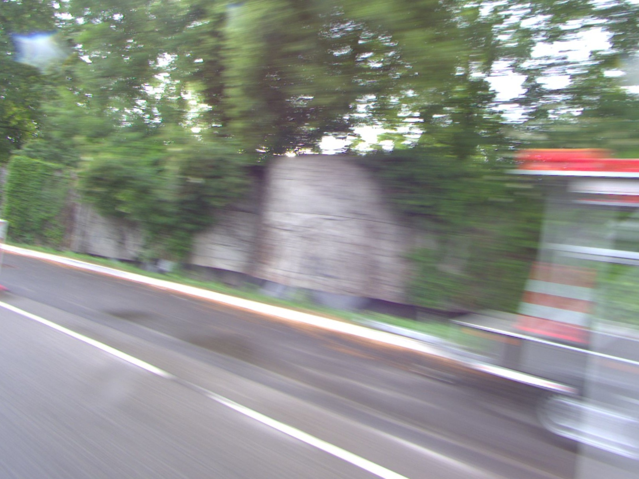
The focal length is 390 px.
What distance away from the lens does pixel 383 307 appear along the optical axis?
9.54m

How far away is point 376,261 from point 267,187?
4.19 meters

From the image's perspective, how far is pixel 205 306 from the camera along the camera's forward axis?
8318 millimetres

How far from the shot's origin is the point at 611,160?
3443 mm

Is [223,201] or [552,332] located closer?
[552,332]

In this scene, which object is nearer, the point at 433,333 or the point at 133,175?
the point at 433,333

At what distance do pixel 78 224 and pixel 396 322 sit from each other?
15.2 m

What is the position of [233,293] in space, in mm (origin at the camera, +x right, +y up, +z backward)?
(-2113, -1292, -9854)

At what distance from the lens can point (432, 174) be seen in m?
9.92

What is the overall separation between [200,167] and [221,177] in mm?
1368

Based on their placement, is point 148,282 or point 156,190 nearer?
point 148,282

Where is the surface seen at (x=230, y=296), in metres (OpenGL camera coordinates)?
(-2.10, -1.32, -9.45)

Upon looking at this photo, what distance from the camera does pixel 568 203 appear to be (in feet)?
16.2

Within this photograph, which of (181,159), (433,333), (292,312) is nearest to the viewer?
(433,333)

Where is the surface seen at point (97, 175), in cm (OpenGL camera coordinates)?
(-599, 166, -1103)

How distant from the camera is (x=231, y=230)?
1265 centimetres

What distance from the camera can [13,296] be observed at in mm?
7455

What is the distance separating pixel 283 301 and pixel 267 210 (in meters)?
3.30

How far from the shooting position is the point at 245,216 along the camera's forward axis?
12.8m

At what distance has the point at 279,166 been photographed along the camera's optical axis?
11.2m

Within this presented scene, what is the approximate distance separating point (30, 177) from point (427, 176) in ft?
60.7

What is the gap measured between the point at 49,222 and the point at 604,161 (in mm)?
22583

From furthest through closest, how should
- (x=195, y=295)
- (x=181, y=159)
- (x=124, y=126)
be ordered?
(x=124, y=126) > (x=181, y=159) > (x=195, y=295)
